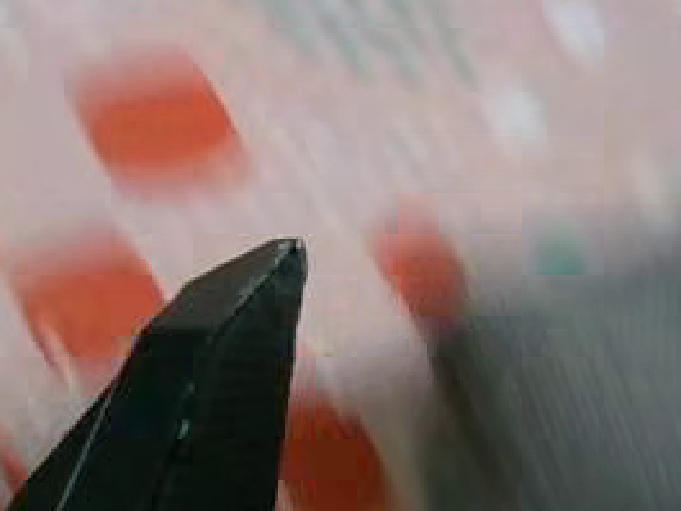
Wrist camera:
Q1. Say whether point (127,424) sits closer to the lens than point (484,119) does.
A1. yes

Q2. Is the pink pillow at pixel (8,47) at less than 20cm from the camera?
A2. no

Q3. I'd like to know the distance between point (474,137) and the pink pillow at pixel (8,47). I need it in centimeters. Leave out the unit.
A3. 10.4

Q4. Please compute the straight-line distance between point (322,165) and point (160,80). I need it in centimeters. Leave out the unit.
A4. 4.0

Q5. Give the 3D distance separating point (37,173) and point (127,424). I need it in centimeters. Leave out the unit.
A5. 15.0

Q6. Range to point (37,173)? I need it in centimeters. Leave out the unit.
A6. 22.5

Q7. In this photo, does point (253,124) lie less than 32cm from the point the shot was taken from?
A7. yes

